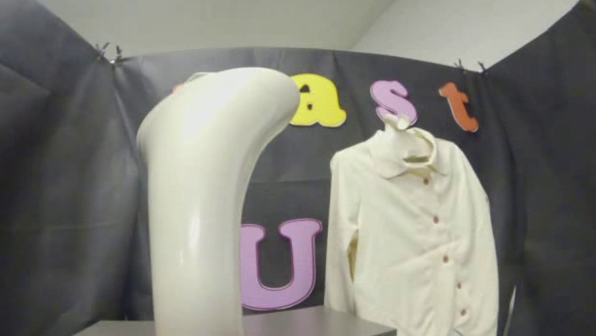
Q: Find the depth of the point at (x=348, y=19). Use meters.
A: about 2.469m
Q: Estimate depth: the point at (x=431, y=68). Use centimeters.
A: about 138.4cm
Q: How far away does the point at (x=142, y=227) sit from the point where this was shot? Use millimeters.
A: about 755mm
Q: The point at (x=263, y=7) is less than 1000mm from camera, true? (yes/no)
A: no
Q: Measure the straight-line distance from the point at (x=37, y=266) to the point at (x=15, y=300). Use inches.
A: about 3.8in
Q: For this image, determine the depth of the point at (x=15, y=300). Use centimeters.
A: about 33.8cm
